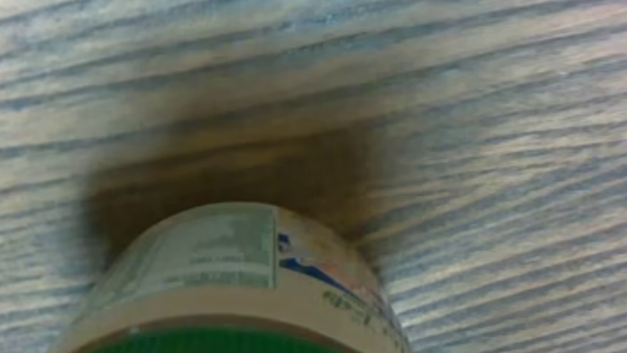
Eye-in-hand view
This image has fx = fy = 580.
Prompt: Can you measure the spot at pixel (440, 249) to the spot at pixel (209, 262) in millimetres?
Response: 61

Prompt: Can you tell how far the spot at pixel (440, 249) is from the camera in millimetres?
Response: 129

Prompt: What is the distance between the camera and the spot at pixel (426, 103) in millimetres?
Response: 122

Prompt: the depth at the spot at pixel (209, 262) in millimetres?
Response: 87

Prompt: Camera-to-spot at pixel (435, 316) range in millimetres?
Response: 132

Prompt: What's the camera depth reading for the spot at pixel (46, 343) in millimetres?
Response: 126

